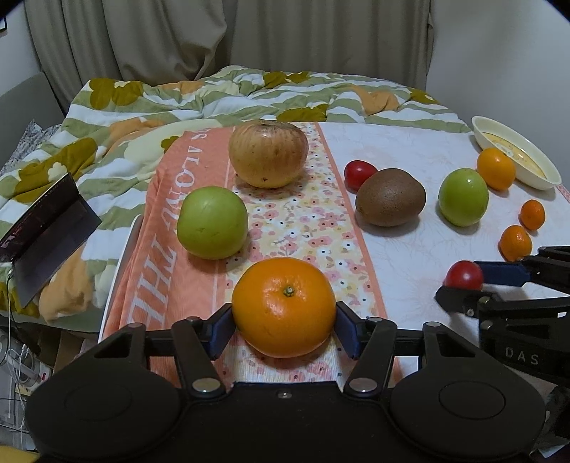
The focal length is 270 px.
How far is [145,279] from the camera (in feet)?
0.499

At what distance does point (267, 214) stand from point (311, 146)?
0.127 m

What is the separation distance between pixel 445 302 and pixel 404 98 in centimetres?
106.5

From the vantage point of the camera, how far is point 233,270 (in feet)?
0.630

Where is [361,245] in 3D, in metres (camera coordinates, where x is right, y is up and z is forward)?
(0.060, 0.002, 0.206)

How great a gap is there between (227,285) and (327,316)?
0.272ft

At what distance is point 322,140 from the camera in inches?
12.25

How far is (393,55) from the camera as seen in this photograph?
114.8cm

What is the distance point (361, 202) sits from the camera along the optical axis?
206mm

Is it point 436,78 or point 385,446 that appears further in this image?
point 436,78

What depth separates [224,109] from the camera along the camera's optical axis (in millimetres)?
778

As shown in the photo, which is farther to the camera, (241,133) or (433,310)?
(241,133)

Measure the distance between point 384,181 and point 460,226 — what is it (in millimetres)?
98

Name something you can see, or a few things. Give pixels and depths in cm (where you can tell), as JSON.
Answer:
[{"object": "dark folded card", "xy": [46, 228]}, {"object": "flowered quilt", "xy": [214, 96], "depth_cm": 80.7}, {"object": "tan apple", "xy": [268, 153], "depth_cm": 20.6}, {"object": "green fruit", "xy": [213, 222], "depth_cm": 16.8}, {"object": "peach floral cloth", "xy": [299, 228], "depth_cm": 21.7}]

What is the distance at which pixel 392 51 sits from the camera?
3.694 feet

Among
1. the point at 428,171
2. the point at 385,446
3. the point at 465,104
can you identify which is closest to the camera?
the point at 385,446

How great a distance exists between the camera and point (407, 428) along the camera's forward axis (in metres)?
0.043

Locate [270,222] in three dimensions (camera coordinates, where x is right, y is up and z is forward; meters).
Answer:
(-0.013, 0.022, 0.221)
